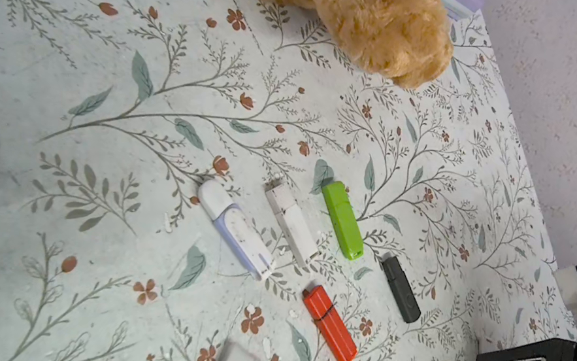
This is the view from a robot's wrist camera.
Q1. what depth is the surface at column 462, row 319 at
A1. Approx. 16.9in

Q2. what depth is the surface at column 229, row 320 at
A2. Approx. 10.8in

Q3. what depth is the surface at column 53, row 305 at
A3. Approx. 8.6in

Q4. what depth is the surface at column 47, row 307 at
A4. Approx. 8.6in

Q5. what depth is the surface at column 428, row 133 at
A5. Approx. 19.0in

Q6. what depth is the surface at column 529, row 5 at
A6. Approx. 27.1in

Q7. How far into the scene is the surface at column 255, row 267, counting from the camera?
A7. Approx. 11.2in

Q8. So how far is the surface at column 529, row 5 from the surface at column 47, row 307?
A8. Approx. 30.0in

